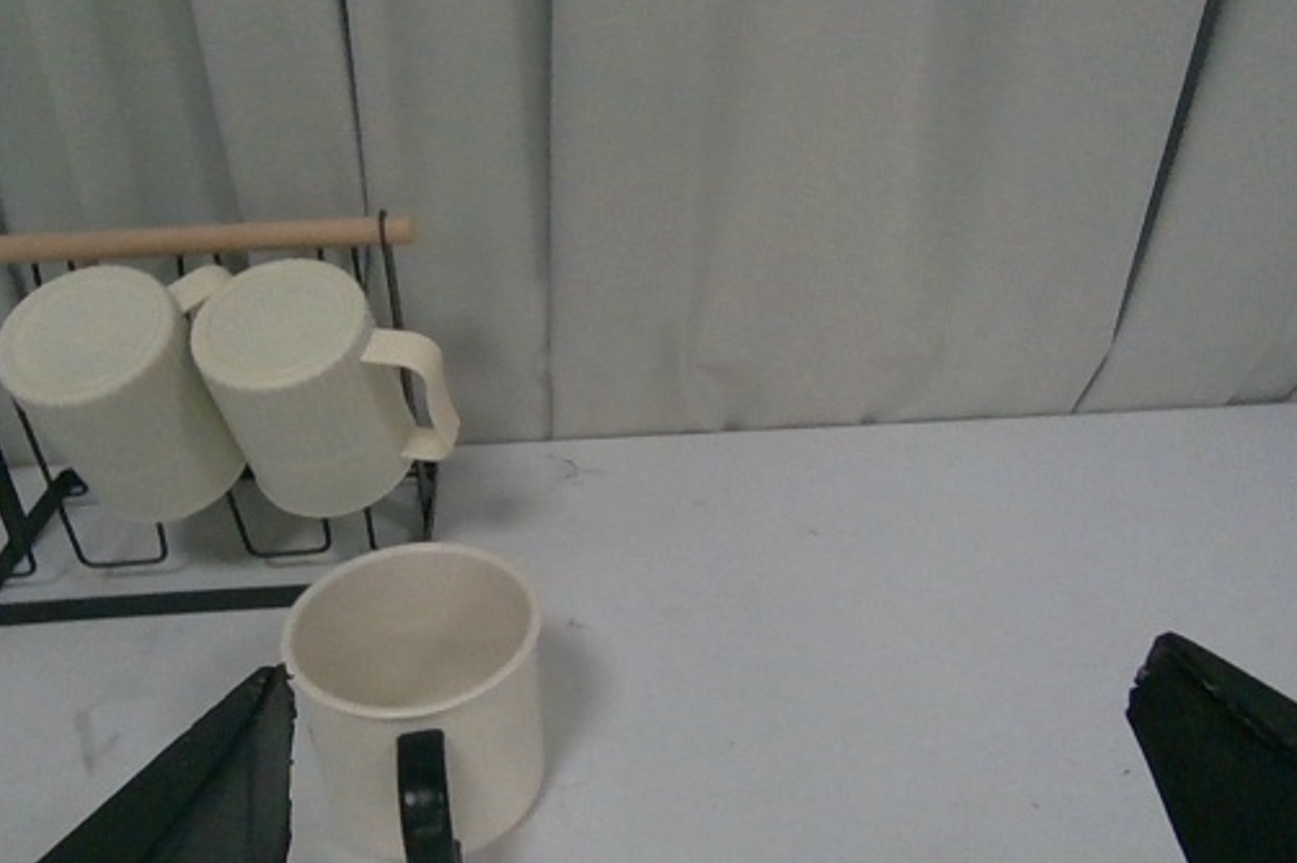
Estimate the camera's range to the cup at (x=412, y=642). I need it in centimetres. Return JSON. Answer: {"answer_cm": 44.1}
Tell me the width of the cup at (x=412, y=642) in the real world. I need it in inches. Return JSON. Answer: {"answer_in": 3.2}
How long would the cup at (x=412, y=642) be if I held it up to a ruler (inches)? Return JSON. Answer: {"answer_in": 4.7}
